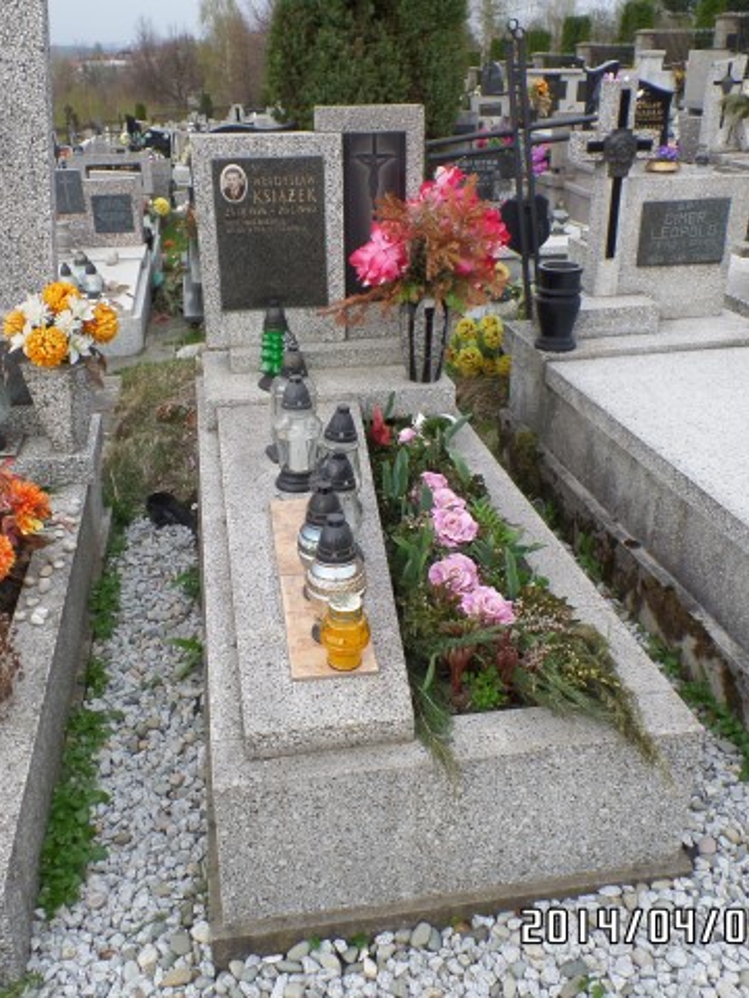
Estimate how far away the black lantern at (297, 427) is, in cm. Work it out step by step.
Endpoints: (297, 375), (297, 493)
Physical size: about 31.2 cm
Apparent size = 493 - 375 = 118 px
Focal length: about 890 px
Distance = focal length * physical size / apparent size = 890 * 31.2 / 118 = 235.3 cm
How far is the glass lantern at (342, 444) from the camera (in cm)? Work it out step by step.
Endpoints: (341, 403), (355, 486)
Physical size: about 21.3 cm
Apparent size = sqrt((355 - 341)^2 + (486 - 403)^2) = 84 px
Distance = focal length * physical size / apparent size = 890 * 21.3 / 84 = 225.7 cm
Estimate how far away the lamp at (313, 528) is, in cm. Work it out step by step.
Endpoints: (330, 479), (304, 570)
Physical size: about 20.5 cm
Apparent size = sqrt((330 - 304)^2 + (570 - 479)^2) = 95 px
Distance = focal length * physical size / apparent size = 890 * 20.5 / 95 = 192.1 cm
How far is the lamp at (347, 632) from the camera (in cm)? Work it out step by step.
Endpoints: (345, 591), (345, 673)
Physical size: about 16.1 cm
Apparent size = 673 - 591 = 82 px
Distance = focal length * physical size / apparent size = 890 * 16.1 / 82 = 174.7 cm
